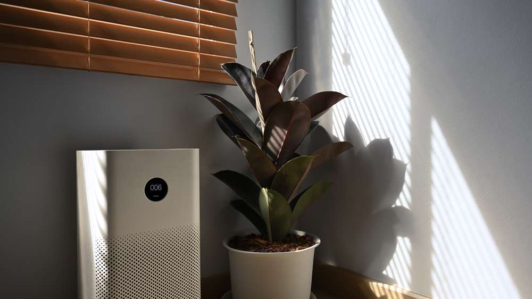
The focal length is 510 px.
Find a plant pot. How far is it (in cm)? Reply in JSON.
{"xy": [272, 272], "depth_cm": 100.2}
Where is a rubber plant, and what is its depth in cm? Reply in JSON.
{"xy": [274, 144], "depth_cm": 102.7}
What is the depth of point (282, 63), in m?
1.036
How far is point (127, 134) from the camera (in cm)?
104.4
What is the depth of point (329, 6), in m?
1.208
